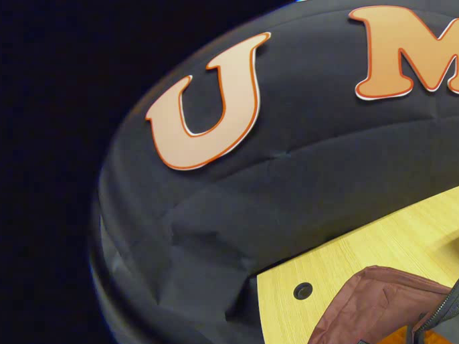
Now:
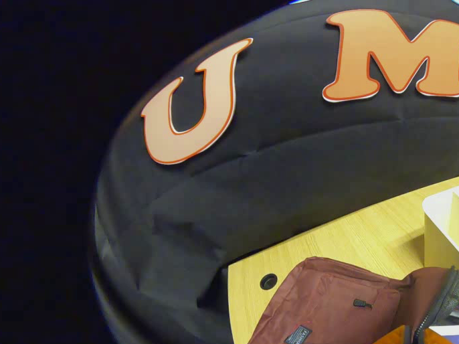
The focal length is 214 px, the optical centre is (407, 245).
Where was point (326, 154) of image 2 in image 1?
[360, 155]
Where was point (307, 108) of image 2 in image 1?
[339, 107]
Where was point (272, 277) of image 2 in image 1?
[307, 286]
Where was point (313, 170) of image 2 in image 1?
[347, 172]
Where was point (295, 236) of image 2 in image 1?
[327, 242]
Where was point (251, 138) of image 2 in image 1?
[280, 139]
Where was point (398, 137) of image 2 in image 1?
[432, 137]
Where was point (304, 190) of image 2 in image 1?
[338, 194]
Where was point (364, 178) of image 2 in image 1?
[399, 179]
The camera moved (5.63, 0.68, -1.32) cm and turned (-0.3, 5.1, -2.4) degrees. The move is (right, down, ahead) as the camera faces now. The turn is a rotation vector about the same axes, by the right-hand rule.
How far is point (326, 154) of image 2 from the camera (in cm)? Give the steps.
Match in image 1: (360, 155)
Lens distortion: too large to triangulate
Estimated depth ≈ 42.3 cm
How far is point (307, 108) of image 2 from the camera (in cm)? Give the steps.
Match in image 1: (339, 107)
Lens distortion: too large to triangulate
Estimated depth ≈ 30.4 cm
